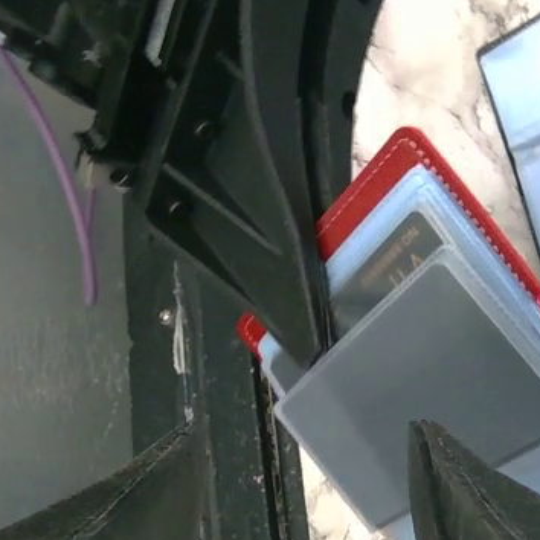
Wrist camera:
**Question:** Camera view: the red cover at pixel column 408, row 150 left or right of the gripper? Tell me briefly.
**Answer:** right

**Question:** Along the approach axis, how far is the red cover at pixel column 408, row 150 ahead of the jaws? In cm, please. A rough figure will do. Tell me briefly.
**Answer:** Around 6 cm to go.

